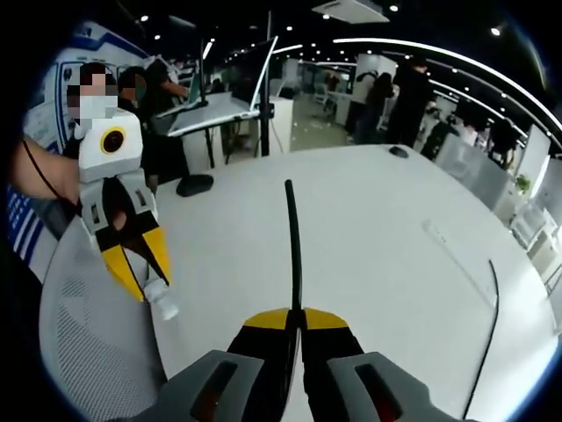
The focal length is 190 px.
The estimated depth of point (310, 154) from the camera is 0.61 m.
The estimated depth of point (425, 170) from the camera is 0.64 m.
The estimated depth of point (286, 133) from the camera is 1.87 m.
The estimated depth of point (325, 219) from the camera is 0.37 m.
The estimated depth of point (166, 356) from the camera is 0.16 m.
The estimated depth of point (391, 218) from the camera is 0.39 m.
